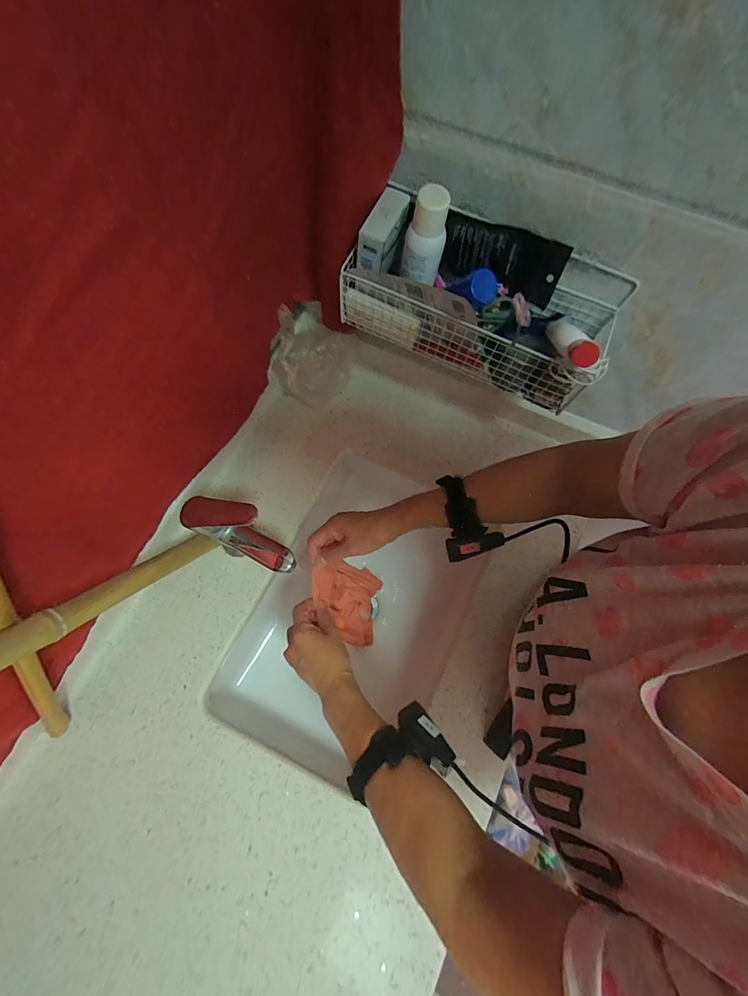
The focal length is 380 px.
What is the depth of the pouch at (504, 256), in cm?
43.0
